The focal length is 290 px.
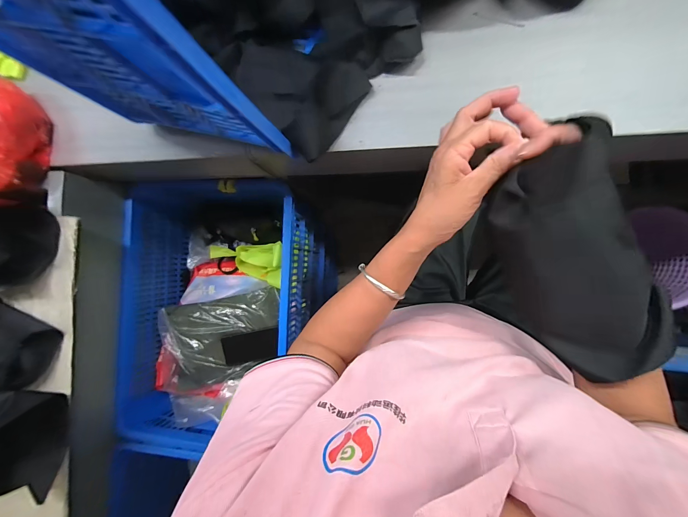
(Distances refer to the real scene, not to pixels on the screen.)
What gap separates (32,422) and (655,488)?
81.4 centimetres

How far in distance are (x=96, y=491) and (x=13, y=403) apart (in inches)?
10.50

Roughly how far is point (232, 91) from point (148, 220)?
59.4 cm

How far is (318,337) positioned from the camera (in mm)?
360

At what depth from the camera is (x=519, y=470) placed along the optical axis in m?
0.189

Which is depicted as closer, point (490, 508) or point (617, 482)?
point (490, 508)

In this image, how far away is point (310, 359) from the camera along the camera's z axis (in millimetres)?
328

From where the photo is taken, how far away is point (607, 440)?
22.3cm

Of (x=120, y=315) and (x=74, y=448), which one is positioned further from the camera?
(x=120, y=315)

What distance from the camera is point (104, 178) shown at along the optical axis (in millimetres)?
631

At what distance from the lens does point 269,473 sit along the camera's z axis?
0.184 meters

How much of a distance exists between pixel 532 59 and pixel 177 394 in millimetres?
1133

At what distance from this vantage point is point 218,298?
31.76 inches

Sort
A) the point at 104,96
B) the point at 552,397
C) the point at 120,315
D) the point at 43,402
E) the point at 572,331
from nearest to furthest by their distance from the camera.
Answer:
the point at 552,397 → the point at 572,331 → the point at 104,96 → the point at 43,402 → the point at 120,315

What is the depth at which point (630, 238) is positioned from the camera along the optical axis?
0.853 ft

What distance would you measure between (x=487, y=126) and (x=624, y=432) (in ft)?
0.903

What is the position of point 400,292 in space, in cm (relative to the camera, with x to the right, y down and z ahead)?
(6.5, 3.9, 34.3)

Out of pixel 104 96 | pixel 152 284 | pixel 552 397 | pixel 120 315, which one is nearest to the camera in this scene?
pixel 552 397

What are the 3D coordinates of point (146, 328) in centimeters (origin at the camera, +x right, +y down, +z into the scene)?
(-50.1, 17.8, 74.8)

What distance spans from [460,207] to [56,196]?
2.415 ft

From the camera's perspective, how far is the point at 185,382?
79.3 centimetres

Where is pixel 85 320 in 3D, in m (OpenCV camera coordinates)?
(-0.507, 0.121, 0.576)

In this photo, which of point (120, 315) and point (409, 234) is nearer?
point (409, 234)
